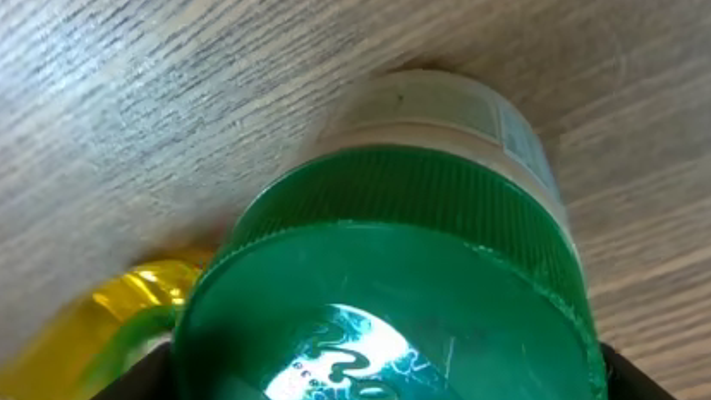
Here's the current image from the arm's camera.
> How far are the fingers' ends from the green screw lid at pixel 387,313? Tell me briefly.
Distance is 2.4 centimetres.
